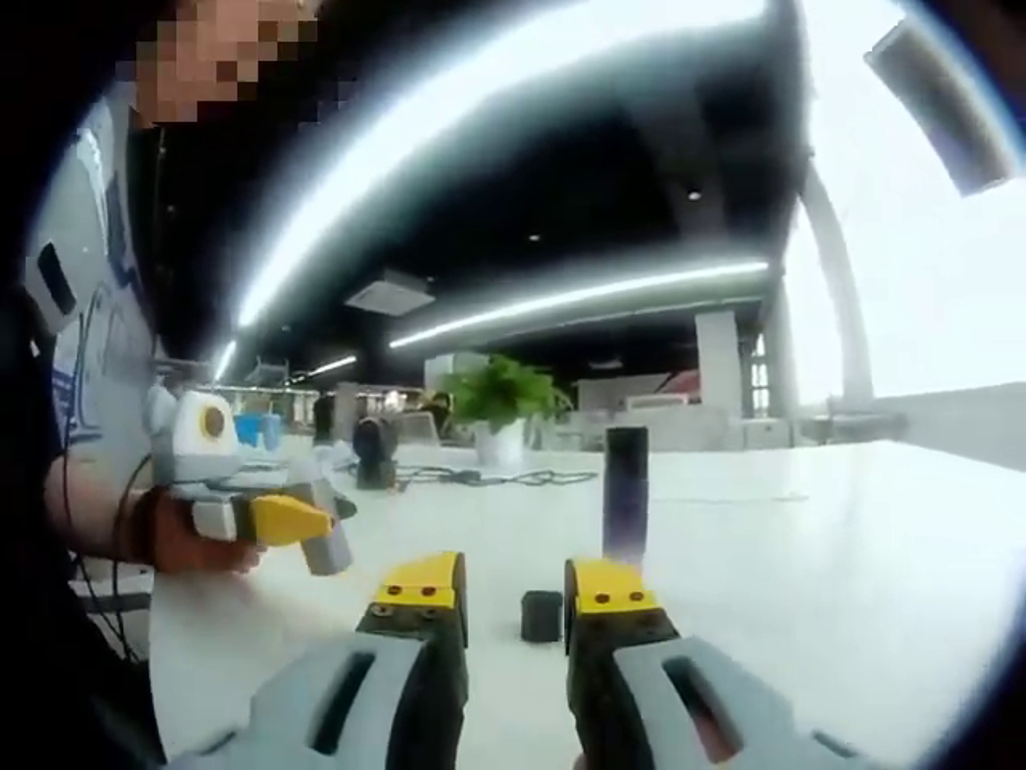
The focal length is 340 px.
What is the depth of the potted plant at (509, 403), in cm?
97.9
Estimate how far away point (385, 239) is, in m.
2.853
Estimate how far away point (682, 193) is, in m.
2.285
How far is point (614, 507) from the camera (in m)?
0.215
